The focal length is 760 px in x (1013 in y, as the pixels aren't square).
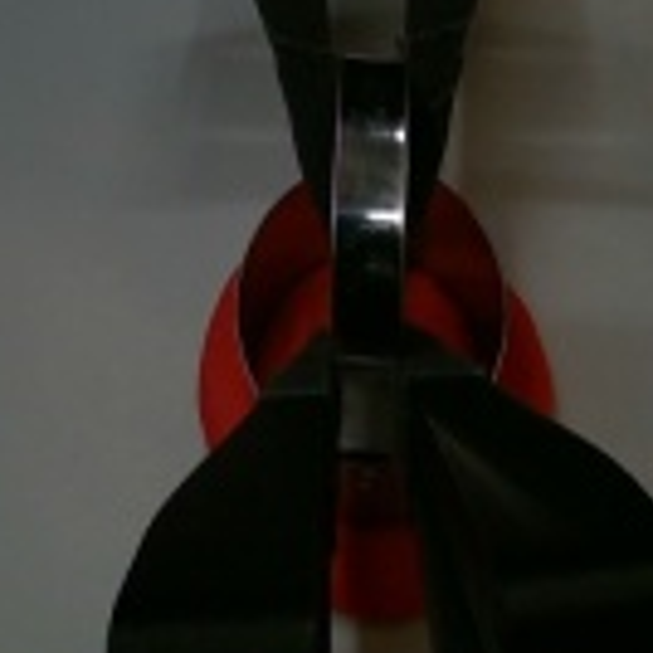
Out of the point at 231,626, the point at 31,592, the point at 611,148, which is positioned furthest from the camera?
the point at 611,148

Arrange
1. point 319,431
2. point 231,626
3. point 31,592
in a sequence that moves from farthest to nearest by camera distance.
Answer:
point 31,592 → point 319,431 → point 231,626

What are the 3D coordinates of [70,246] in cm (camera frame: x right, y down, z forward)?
(-6.0, -1.4, 18.1)

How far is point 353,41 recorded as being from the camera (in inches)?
8.04

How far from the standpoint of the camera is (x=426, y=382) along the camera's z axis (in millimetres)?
122

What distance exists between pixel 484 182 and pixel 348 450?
8.2 cm

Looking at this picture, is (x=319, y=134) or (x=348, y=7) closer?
(x=319, y=134)

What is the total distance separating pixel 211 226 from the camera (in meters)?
0.18

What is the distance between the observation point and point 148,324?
17.3 cm

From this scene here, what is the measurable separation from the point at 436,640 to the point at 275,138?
0.355 feet

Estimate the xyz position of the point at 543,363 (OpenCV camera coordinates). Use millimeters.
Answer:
(45, 6, 158)

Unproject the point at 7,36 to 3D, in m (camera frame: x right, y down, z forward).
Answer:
(-0.087, -0.060, 0.206)

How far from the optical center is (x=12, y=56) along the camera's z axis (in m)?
0.20

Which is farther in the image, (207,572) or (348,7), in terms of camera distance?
(348,7)

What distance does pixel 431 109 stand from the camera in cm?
14.7

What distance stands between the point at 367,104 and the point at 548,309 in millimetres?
71

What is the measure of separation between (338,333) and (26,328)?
87 mm

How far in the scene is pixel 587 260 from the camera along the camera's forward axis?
6.91 inches

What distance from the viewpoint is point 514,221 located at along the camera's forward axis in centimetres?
18.0

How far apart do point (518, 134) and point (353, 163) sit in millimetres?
86

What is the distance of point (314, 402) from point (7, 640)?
0.247 ft

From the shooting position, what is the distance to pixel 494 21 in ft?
0.67

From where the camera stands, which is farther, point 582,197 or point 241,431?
point 582,197
